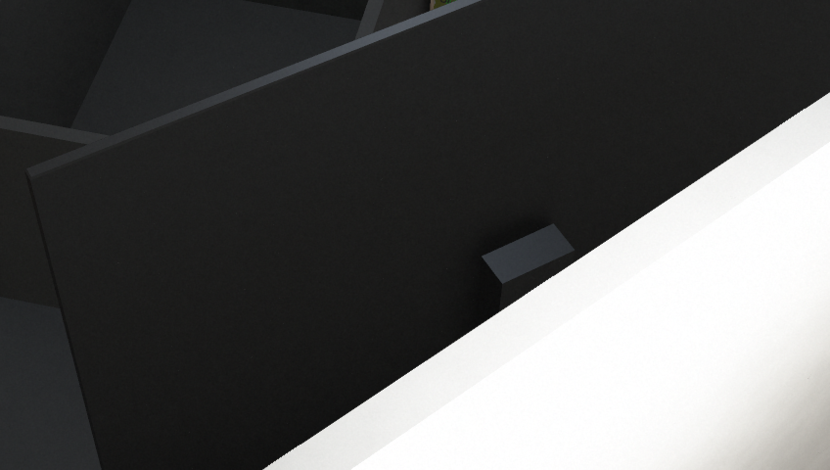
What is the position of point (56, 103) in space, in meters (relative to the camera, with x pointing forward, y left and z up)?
(1.401, 0.315, 0.115)

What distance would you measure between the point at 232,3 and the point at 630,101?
665 mm

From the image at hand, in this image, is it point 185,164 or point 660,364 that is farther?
point 185,164

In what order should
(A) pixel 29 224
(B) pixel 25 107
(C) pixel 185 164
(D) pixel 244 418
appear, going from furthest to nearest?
(B) pixel 25 107, (A) pixel 29 224, (D) pixel 244 418, (C) pixel 185 164

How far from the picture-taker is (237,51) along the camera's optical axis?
1.514m

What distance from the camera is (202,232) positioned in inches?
33.60

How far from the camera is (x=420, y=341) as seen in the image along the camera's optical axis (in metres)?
1.059

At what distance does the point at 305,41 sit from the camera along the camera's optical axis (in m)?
1.524

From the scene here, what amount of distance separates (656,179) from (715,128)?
0.170ft

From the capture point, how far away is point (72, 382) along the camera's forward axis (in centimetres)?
128.4

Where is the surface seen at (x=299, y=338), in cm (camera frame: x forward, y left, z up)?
(97.9, 7.0, -6.3)

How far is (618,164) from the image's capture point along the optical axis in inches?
40.53

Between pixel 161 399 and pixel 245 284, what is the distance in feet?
0.313

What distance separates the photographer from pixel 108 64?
4.921 ft

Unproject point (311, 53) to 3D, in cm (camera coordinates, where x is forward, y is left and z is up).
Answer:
(151.5, 9.8, 17.2)

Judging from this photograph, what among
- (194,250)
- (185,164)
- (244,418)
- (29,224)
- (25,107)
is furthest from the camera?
(25,107)

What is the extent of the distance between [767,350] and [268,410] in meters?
0.341

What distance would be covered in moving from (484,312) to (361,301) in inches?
4.15

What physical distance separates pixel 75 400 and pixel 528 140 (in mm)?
501

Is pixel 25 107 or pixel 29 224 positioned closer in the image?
pixel 29 224

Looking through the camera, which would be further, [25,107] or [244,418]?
[25,107]

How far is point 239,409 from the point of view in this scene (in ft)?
3.284

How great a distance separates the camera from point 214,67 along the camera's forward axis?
4.924 ft
